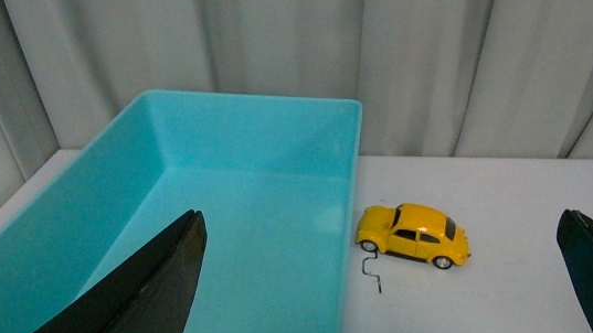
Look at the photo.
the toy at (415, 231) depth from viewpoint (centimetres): 39.4
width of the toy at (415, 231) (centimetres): 4.8
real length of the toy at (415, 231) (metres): 0.101
